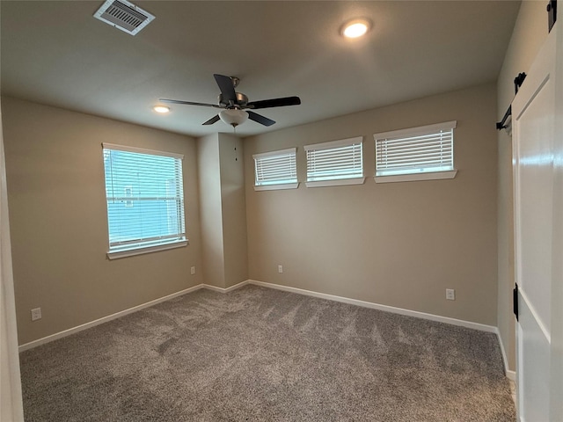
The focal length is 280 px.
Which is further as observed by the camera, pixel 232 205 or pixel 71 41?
pixel 232 205

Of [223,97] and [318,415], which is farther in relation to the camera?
[223,97]

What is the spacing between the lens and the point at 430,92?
3.03 m

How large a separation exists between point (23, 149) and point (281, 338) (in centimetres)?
330

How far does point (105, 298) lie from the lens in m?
3.49

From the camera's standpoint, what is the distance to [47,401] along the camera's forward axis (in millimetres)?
2104

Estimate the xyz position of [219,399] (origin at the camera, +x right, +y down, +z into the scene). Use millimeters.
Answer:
(-462, 1406, 2078)

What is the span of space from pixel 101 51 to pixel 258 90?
132cm

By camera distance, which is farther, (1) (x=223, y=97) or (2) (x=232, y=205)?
(2) (x=232, y=205)

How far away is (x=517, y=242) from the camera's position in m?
1.43

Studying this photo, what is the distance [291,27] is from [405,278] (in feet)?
9.61

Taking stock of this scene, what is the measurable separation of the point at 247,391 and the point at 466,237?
2.65 metres

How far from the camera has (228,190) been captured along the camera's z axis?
451 centimetres

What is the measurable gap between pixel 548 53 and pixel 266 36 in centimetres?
158

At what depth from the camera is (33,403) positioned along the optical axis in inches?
82.2

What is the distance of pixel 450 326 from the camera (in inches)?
121

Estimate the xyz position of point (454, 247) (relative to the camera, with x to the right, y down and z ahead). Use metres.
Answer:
(1.91, 0.40, 3.07)

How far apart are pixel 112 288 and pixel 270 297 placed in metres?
2.11

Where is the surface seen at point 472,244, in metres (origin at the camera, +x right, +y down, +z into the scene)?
(2.04, 0.36, 2.97)

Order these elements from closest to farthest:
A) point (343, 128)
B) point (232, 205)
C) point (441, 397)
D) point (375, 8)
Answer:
point (375, 8) < point (441, 397) < point (343, 128) < point (232, 205)

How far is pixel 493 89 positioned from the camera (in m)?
2.80

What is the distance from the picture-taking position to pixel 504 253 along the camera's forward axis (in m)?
2.42

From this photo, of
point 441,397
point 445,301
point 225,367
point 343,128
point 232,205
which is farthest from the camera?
point 232,205
